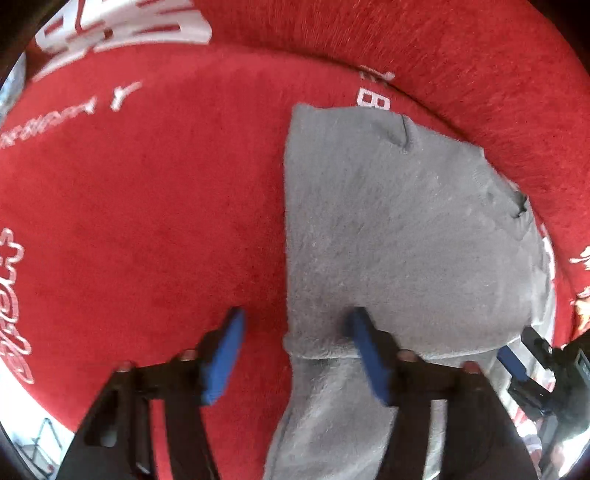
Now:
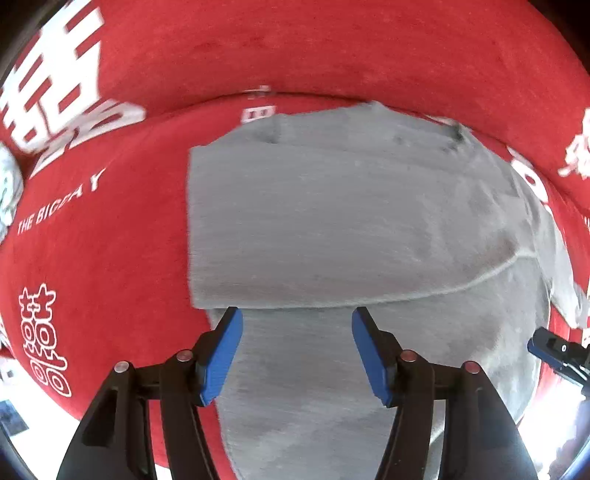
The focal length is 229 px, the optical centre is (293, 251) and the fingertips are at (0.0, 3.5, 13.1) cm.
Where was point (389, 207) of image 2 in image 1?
[480, 263]
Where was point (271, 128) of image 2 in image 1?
[400, 129]
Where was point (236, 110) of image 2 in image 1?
[349, 85]
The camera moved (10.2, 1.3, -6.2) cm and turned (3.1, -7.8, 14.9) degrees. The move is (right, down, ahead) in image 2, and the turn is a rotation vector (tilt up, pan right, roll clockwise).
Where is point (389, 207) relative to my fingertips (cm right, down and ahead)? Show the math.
Same point in image 1: (480, 263)
Lens distortion: too large to triangulate
Depth: about 19.5 cm
Right of the camera: about 8.8 cm
Down from the camera: about -4.0 cm
Offset = (right, down, depth) - fingertips = (8.8, -4.0, 19.5) - (0.0, 3.5, 13.1) = (8.8, -7.5, 6.4) cm
Between the fingers? no
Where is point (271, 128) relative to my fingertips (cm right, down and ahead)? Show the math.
Same point in image 1: (400, 129)
Lens distortion: too large to triangulate
Depth: about 21.2 cm
Right of the camera: about -2.3 cm
Down from the camera: about -12.7 cm
Offset = (right, down, depth) - fingertips = (-2.3, -12.7, 21.2) - (0.0, 3.5, 13.1) = (-2.3, -16.2, 8.1) cm
Between the fingers? no
